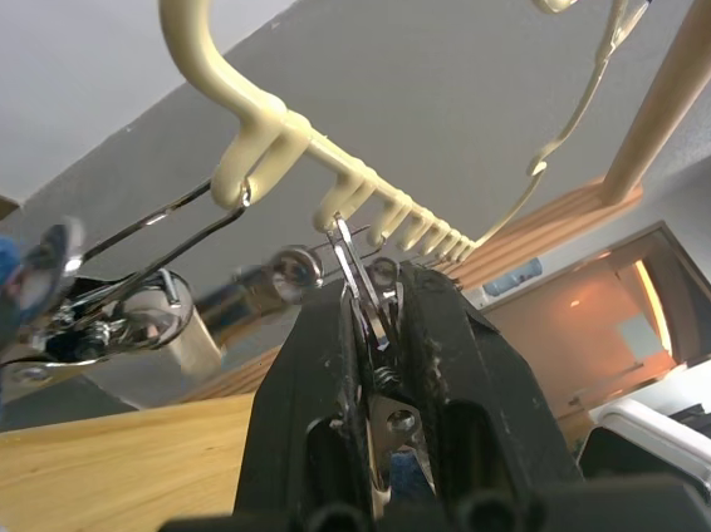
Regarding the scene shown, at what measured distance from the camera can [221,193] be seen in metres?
0.104

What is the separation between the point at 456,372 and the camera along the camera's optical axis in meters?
0.068

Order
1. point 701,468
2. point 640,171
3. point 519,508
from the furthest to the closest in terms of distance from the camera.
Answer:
1. point 640,171
2. point 701,468
3. point 519,508

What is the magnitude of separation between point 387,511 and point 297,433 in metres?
0.016

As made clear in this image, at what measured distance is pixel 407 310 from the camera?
8.6cm

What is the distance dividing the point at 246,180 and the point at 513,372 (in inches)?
2.53

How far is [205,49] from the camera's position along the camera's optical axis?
0.095 meters

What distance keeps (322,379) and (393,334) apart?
25 mm

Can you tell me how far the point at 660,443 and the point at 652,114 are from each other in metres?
0.290

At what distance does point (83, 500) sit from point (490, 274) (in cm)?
45.0

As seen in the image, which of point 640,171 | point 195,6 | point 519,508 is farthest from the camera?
point 640,171

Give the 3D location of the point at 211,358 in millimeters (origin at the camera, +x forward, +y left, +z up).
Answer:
(118, 34, -22)

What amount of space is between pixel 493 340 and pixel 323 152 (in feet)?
0.198

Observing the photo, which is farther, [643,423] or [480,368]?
[643,423]

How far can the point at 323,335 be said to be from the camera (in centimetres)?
7.9

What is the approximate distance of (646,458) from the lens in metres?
0.170

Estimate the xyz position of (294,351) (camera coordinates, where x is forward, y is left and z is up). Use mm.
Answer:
(77, 9, -13)

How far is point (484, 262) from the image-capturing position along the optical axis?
585mm

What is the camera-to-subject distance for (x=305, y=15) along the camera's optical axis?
842 mm

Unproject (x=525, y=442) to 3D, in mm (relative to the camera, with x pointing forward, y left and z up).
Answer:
(63, -21, -22)

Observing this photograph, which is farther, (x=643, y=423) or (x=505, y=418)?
(x=643, y=423)

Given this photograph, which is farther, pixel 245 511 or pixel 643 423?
pixel 643 423

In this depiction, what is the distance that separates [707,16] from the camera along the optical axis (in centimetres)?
26.7
